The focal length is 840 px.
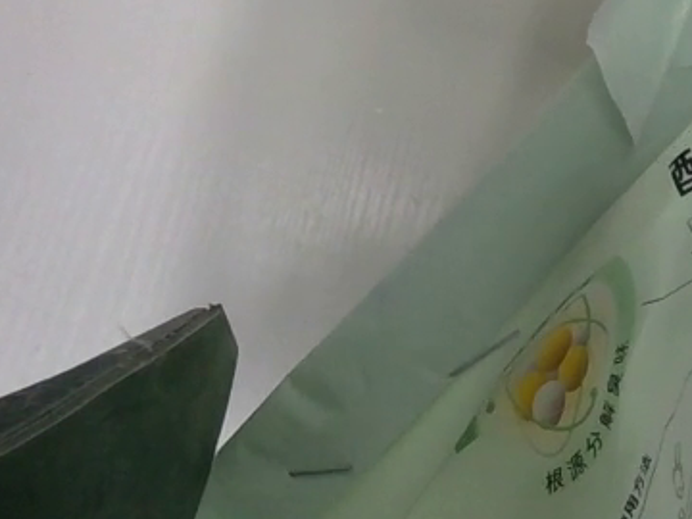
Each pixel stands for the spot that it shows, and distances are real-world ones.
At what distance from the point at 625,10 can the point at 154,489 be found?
9.2 cm

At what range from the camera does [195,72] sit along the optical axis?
315mm

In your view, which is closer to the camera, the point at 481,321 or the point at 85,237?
the point at 481,321

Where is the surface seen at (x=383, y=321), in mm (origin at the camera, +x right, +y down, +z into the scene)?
(6, 9, 119)

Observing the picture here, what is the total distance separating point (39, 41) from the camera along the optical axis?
0.315 meters

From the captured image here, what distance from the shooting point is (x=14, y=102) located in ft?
1.036

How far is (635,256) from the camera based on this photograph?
15.2 centimetres

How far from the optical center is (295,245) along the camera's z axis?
315 millimetres

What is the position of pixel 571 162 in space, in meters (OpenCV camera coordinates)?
(0.031, -0.013, 0.110)

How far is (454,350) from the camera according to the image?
12.1 cm

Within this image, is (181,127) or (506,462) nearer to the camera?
(506,462)

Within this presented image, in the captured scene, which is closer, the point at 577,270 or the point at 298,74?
the point at 577,270

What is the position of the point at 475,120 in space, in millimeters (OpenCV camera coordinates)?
(50, -53, 313)

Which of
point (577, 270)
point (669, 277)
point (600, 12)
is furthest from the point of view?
point (669, 277)

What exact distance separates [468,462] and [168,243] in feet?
0.636

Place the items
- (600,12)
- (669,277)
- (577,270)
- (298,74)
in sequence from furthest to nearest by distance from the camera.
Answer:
(298,74) > (669,277) > (577,270) > (600,12)

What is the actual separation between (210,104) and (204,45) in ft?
0.072

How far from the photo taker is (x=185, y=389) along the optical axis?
0.440 ft

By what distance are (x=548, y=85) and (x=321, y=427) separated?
0.728 feet

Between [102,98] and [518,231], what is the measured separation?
23.5cm

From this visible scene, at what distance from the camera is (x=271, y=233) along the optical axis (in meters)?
0.315

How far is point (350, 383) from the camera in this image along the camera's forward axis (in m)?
0.124

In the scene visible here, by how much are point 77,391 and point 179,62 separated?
22.3cm
